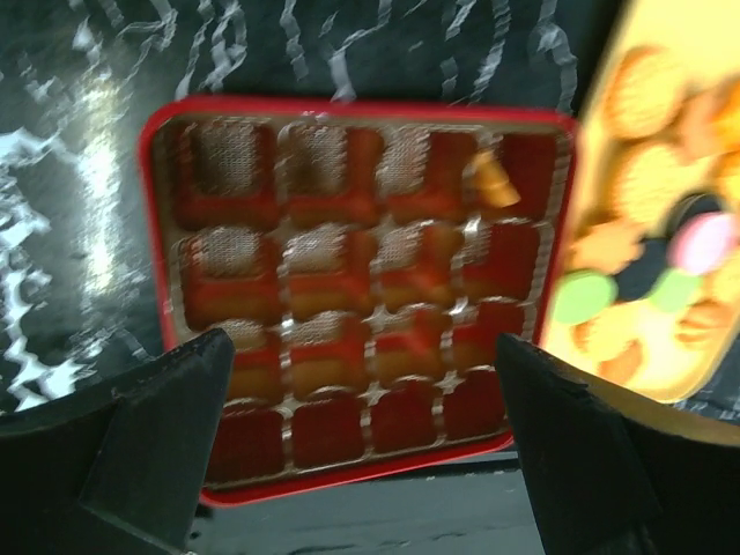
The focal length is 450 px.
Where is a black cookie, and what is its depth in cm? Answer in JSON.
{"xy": [636, 280], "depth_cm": 30.1}
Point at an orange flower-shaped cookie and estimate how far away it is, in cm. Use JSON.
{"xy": [609, 245], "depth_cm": 27.6}
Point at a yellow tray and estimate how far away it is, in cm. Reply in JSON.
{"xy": [700, 35], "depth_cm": 25.7}
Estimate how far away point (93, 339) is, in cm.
22.4
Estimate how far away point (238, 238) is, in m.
0.225
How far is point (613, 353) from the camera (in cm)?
32.4
